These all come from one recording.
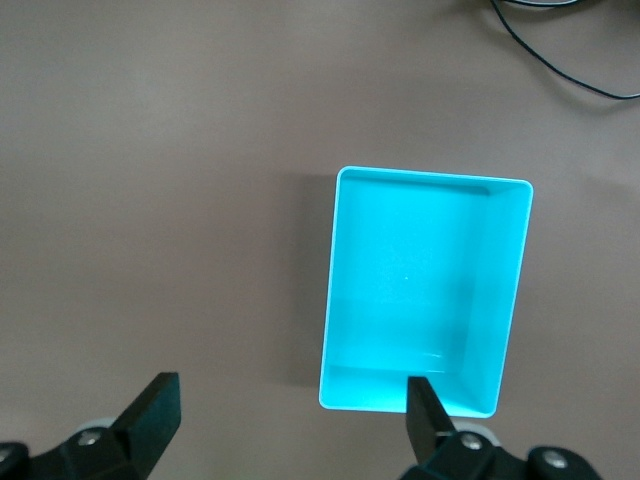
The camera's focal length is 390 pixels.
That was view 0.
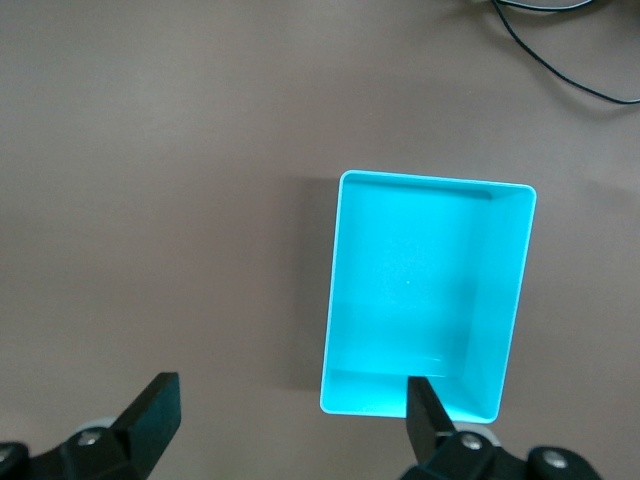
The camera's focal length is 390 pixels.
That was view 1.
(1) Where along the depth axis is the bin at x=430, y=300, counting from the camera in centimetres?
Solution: 59.4 centimetres
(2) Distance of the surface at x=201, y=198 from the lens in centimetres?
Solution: 56.5 centimetres
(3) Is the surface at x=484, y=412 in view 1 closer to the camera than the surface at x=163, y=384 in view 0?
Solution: Nope
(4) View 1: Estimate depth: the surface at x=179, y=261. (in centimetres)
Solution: 58.0 centimetres
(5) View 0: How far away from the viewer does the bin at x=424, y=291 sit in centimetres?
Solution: 59.6 centimetres
